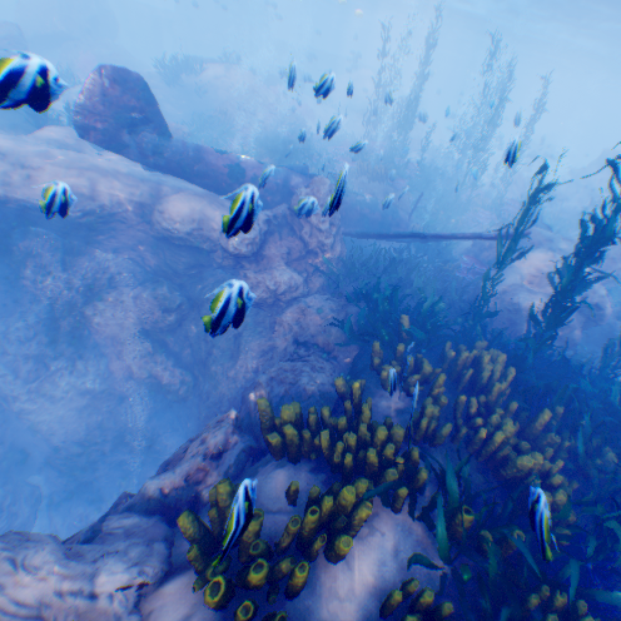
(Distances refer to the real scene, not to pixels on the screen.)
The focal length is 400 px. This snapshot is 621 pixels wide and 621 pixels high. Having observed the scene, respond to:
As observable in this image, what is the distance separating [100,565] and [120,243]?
33.9 ft

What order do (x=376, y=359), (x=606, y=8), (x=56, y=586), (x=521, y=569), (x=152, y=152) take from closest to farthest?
(x=56, y=586) < (x=521, y=569) < (x=376, y=359) < (x=152, y=152) < (x=606, y=8)

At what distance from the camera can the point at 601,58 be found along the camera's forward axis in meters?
36.4

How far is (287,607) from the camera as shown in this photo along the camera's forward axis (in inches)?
145

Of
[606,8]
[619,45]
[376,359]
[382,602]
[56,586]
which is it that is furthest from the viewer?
[619,45]

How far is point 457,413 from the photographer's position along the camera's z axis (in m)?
5.90

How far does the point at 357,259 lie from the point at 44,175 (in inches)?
339

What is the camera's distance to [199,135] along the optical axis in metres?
21.3

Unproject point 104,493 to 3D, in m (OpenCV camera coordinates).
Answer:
(-7.03, 6.32, 14.76)

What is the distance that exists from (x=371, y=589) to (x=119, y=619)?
7.22ft

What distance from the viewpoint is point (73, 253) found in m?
12.5

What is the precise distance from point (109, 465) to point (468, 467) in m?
13.3

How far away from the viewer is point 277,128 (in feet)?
76.5

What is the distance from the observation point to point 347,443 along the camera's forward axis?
474 cm

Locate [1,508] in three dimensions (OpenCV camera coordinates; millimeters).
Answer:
(-8564, 5537, 12231)

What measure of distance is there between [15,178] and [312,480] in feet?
36.5

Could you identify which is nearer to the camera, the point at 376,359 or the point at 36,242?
the point at 376,359

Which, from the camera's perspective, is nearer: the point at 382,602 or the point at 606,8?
the point at 382,602

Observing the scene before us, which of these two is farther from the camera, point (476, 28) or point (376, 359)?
point (476, 28)

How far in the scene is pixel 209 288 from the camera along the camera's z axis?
1178 centimetres

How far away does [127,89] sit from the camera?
9.40 metres

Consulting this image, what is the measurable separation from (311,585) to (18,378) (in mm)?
11218

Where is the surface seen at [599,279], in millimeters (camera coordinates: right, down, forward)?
(5662, -607, 7342)
